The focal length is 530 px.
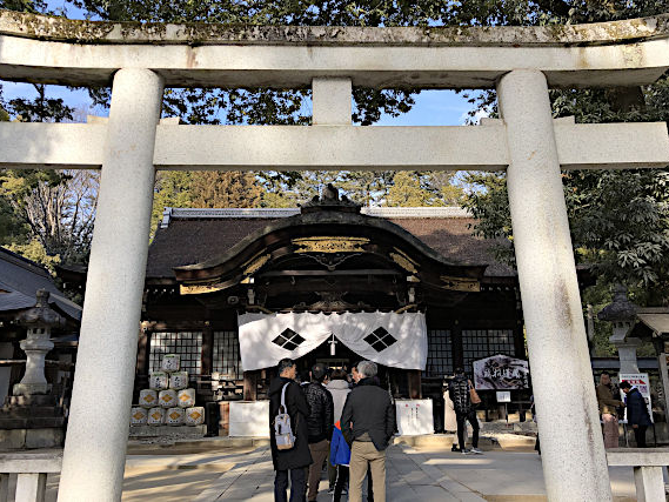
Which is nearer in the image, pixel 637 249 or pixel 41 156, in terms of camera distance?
pixel 41 156

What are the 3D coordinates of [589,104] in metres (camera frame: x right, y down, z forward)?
(4.63, -2.67, 9.68)

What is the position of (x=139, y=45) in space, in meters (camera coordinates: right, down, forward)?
(-1.84, -1.94, 4.97)

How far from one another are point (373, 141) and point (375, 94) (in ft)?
18.3

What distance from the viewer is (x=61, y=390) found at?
11127mm

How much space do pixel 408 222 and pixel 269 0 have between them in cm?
1052

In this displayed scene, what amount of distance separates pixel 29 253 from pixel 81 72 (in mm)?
18512

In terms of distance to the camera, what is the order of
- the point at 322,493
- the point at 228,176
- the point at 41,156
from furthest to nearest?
the point at 228,176
the point at 322,493
the point at 41,156

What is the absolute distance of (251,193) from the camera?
3598cm

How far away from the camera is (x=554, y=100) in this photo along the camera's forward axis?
10353 mm

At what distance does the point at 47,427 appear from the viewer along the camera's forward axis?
32.7ft

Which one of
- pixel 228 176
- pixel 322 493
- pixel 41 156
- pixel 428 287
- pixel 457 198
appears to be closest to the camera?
pixel 41 156

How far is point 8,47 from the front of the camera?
4.82 metres

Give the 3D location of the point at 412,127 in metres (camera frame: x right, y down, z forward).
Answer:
(0.72, -1.14, 4.91)

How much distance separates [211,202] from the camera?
1292 inches

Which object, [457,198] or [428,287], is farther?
[457,198]

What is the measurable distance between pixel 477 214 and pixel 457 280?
179 cm

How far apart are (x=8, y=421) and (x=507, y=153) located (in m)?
10.0

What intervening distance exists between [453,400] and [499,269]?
6355 mm

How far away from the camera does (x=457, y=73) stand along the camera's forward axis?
5147mm

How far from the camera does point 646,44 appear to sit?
506 cm

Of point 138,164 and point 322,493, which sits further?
point 322,493

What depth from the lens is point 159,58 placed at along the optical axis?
4965 millimetres
